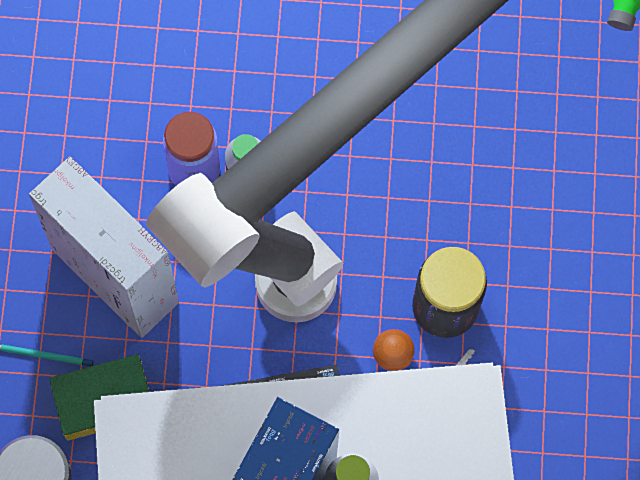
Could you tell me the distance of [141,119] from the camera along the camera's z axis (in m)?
2.391

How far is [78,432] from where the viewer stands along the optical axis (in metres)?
2.254

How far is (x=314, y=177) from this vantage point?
2373 mm

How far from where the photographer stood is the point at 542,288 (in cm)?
233.8

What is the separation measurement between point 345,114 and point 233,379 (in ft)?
1.676

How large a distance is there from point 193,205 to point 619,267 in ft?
2.275

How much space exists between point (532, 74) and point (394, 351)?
393 millimetres

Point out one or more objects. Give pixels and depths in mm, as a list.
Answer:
- ball (393, 350): 2267 mm

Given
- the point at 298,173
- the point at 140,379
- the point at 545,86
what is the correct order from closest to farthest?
1. the point at 298,173
2. the point at 140,379
3. the point at 545,86

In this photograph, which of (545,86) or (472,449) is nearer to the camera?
(472,449)

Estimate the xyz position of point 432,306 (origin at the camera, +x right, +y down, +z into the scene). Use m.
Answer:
(0.124, 0.073, 2.218)

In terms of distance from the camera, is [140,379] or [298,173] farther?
[140,379]

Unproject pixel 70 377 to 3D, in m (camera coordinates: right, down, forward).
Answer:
(-0.280, 0.154, 2.263)

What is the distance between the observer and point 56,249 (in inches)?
90.91

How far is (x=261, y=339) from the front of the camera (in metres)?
2.317

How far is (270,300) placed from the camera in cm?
229.4

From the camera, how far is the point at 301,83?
240.7cm

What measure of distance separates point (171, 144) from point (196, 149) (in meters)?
0.029
